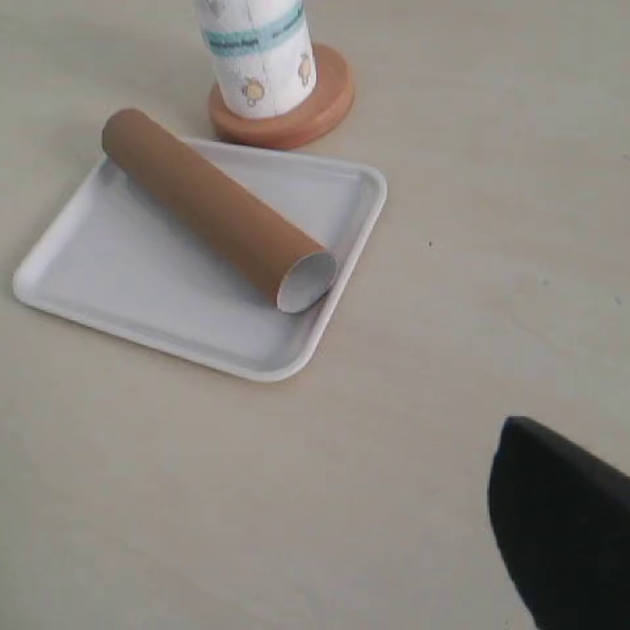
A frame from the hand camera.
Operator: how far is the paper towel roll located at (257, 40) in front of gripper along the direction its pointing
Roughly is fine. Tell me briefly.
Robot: 42 cm or so.
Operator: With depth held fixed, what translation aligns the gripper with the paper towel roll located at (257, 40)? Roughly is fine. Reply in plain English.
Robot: 2 cm right and 8 cm up in the end effector's frame.
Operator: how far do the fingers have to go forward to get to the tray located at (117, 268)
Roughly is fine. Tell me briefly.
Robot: Around 38 cm to go.
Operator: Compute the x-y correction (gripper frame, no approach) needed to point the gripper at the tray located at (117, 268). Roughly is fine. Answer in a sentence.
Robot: The in-plane displacement from the gripper axis to the tray located at (117, 268) amounts to 9 cm left and 9 cm down.
